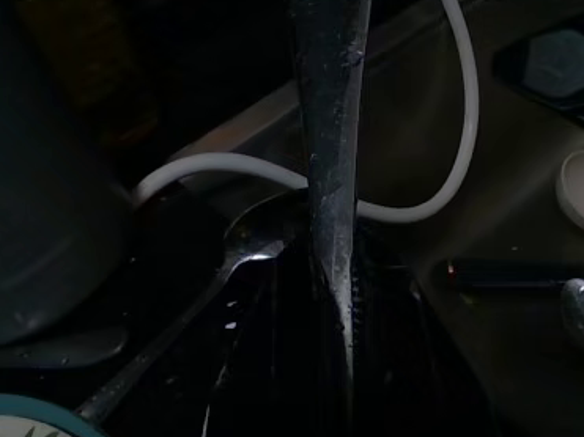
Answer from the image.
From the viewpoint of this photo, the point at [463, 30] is 46.1 cm away.
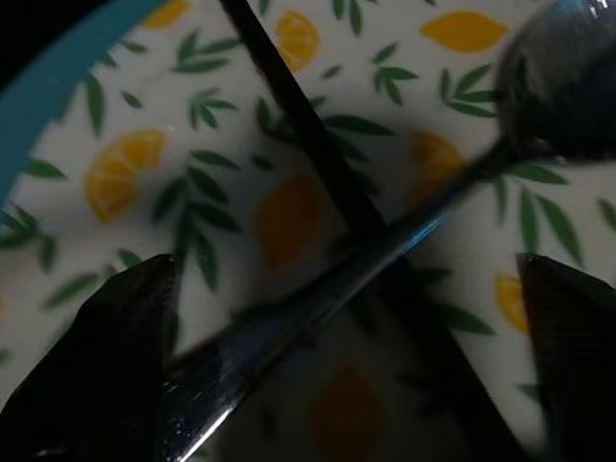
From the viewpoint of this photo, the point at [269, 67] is 15.7 cm away.
